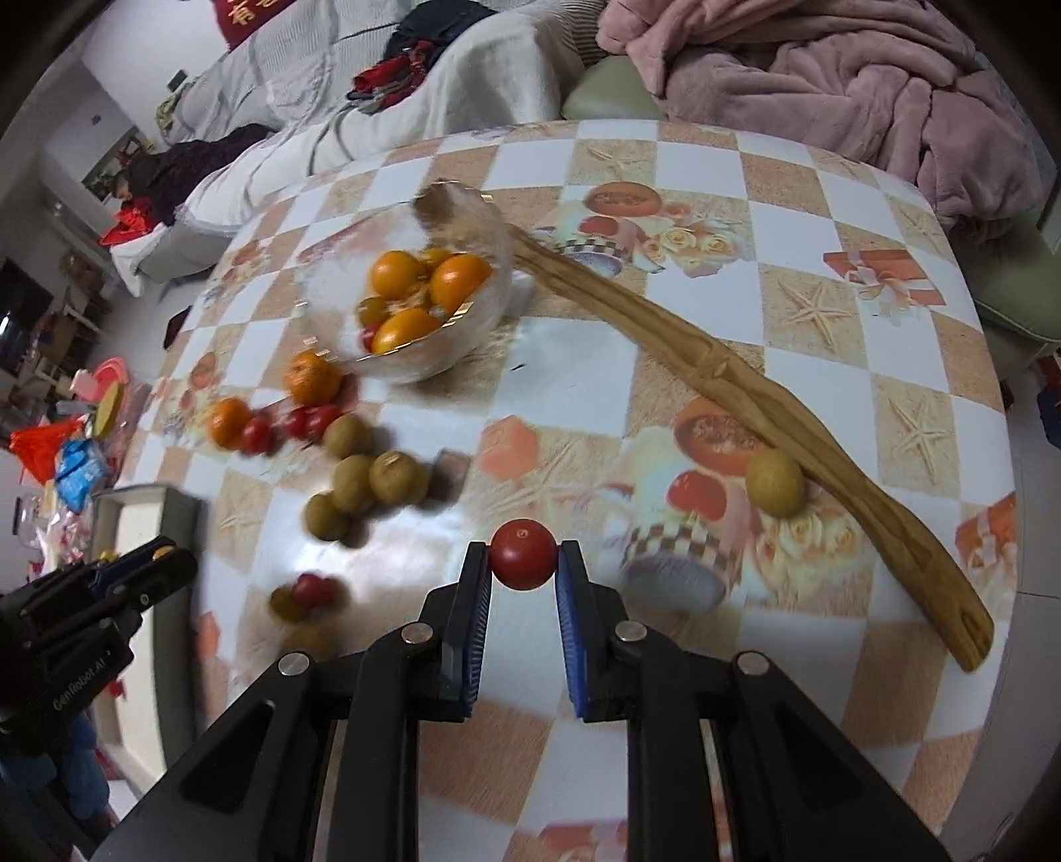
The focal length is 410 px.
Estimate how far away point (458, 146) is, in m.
0.29
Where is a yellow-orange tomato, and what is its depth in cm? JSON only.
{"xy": [455, 280], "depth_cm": 19.5}
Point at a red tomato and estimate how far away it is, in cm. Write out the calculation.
Location: (521, 546)
Edge pixels: (523, 518), (523, 589)
Span in the image = 589 − 518 = 71 px
Physical span ≈ 2.0 cm
Distance from the camera = focal length × physical span / span in the image = 410 × 2.0 / 71 = 11.5 cm
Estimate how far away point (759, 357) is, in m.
0.17
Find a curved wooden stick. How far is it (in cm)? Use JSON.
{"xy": [701, 360], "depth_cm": 17.2}
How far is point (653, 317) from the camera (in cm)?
18.6
